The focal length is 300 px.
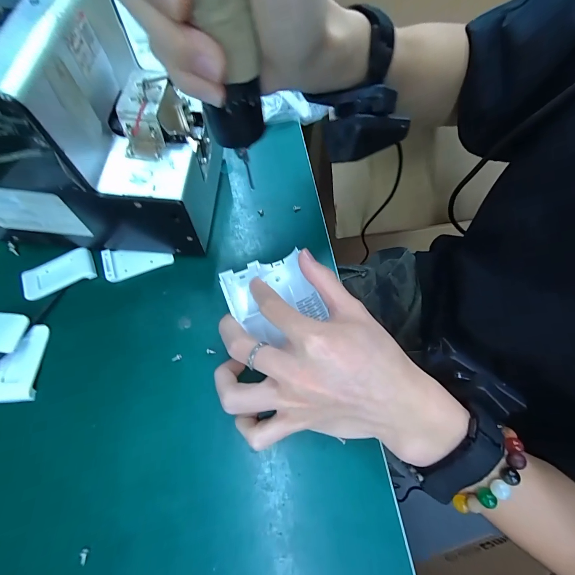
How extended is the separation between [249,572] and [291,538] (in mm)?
31

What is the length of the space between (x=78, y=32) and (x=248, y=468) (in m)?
0.287

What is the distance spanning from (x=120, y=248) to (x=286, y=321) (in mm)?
171

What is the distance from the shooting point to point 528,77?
22.2cm

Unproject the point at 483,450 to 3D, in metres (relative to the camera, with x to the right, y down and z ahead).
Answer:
(0.115, 0.096, 0.175)

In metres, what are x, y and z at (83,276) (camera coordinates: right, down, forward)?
(-0.171, -0.009, 0.248)

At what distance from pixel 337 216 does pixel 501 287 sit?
0.200 metres

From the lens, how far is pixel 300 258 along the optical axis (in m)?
0.227

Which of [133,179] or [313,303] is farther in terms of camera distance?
[313,303]

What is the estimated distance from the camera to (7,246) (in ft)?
0.845

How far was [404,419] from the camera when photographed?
18.5 cm

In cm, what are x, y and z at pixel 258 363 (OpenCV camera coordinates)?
(-1.9, 4.9, 19.3)

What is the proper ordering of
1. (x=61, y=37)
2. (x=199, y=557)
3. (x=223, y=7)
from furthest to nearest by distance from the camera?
(x=199, y=557)
(x=61, y=37)
(x=223, y=7)

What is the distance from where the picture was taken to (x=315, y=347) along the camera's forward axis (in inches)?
6.85

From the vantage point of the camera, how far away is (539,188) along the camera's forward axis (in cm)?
23.7

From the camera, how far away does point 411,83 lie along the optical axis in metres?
0.235

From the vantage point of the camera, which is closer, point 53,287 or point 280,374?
point 280,374

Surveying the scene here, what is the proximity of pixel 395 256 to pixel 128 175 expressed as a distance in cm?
32.6

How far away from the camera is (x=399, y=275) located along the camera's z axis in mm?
377

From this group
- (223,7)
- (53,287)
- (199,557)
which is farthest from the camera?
(53,287)

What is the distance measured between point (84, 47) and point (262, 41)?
114 millimetres

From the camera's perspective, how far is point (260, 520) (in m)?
0.195

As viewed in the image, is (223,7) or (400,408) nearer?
(223,7)
